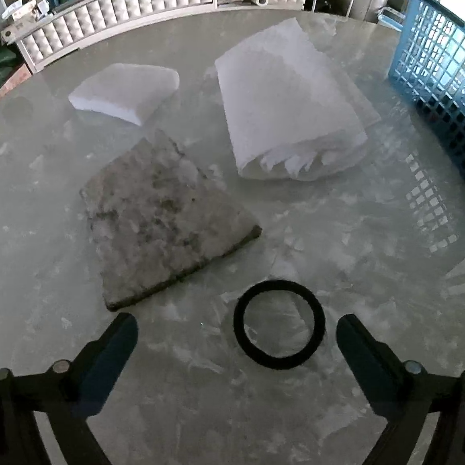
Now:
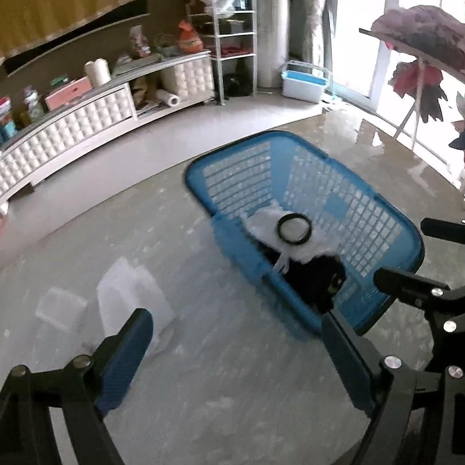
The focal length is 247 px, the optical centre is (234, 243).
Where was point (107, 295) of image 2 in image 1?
[244, 59]
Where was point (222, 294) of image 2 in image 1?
[409, 134]
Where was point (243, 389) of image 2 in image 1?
[444, 277]
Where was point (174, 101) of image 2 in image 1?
[262, 1]
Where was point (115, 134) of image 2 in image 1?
[191, 13]
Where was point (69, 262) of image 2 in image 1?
[149, 50]
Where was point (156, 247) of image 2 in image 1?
hidden
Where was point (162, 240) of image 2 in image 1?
hidden
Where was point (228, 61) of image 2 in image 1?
out of view
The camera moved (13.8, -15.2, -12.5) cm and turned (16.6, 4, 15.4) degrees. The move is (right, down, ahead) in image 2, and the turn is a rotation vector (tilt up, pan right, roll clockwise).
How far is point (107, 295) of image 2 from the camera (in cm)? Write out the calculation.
Match in image 1: (244, 59)
Lens distortion: too large to triangulate
Depth by eye ≈ 29.6 cm
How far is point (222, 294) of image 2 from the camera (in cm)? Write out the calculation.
Match in image 1: (409, 134)
Lens distortion: too large to triangulate
Depth by eye ≈ 32.9 cm
